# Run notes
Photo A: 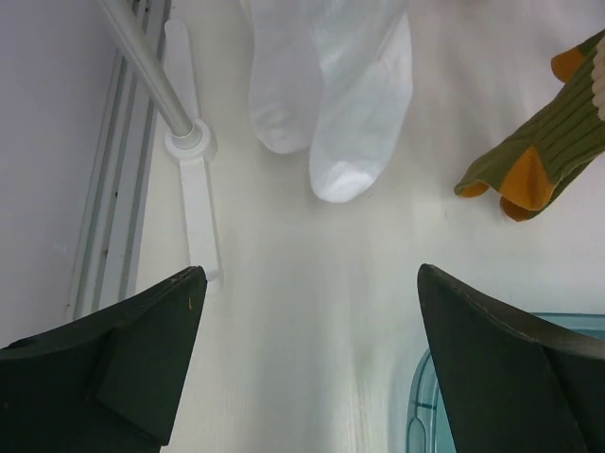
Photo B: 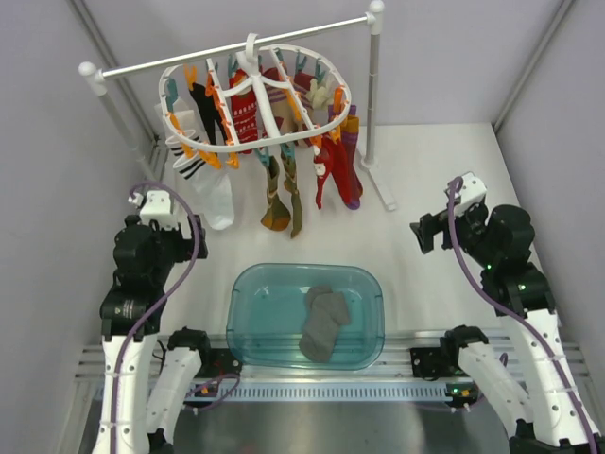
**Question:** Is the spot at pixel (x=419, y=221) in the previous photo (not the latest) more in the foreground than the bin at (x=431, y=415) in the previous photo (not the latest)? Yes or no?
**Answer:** No

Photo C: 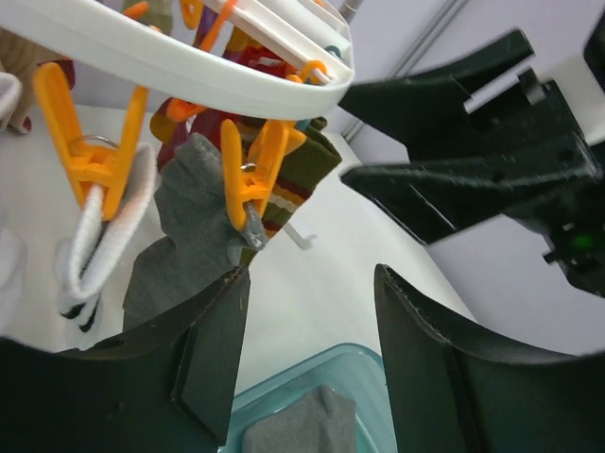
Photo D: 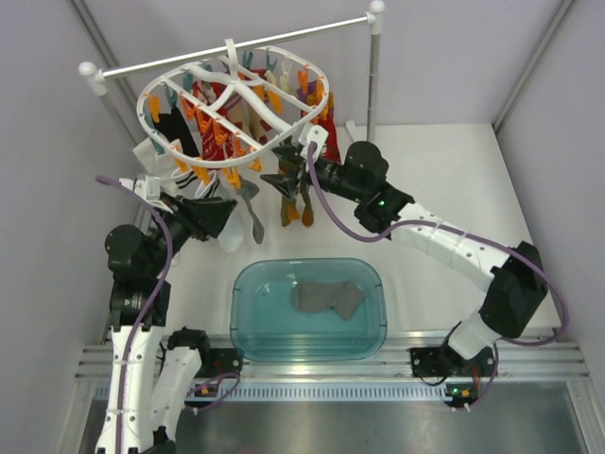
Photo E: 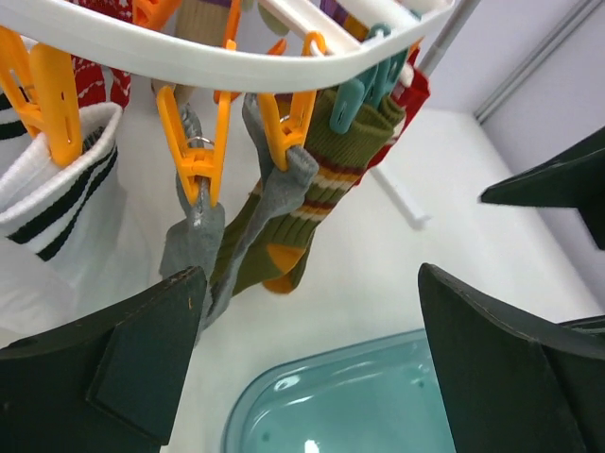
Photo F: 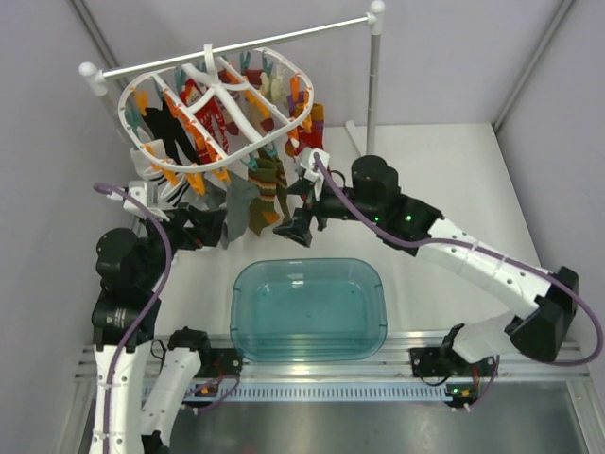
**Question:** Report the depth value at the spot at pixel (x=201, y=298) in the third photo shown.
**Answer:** Around 11.0 centimeters

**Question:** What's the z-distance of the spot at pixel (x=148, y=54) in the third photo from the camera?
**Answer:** Around 11.7 centimeters

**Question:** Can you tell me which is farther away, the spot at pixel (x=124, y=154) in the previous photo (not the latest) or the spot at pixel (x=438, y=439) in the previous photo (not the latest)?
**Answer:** The spot at pixel (x=124, y=154) in the previous photo (not the latest)

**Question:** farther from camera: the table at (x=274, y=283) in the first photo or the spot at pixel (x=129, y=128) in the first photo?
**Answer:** The spot at pixel (x=129, y=128) in the first photo

